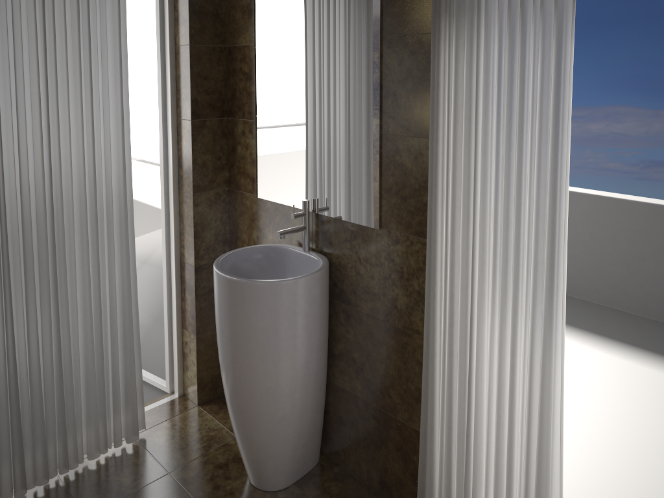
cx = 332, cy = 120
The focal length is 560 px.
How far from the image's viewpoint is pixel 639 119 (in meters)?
14.8

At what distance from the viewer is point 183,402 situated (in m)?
2.82

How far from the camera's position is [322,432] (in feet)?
7.94

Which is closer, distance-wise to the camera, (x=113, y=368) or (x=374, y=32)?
(x=374, y=32)

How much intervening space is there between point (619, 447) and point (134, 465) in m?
2.13

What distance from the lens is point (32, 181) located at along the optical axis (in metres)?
2.18

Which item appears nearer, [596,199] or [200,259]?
[200,259]

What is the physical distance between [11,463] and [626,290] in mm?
3755

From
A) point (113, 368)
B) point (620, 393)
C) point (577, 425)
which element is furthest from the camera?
point (620, 393)

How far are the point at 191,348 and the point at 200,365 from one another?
0.31 feet

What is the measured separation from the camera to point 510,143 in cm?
167

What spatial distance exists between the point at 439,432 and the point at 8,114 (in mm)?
1925

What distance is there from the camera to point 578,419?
272 cm

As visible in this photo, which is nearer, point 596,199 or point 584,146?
point 596,199

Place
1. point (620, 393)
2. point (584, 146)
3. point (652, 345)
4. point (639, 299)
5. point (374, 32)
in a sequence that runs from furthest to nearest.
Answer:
point (584, 146)
point (639, 299)
point (652, 345)
point (620, 393)
point (374, 32)

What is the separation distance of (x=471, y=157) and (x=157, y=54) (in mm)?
1693

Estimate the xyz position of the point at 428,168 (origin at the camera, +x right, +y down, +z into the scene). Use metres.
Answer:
(0.33, 0.17, 1.93)

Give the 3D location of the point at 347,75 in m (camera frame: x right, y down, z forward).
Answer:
(0.06, -0.17, 2.17)

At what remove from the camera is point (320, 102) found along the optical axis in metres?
2.29

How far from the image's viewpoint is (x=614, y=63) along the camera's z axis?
1479 centimetres

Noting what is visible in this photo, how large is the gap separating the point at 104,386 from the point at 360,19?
6.17ft

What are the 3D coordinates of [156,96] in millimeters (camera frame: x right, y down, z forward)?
(-883, -117, 2820)

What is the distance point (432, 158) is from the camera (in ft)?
6.13
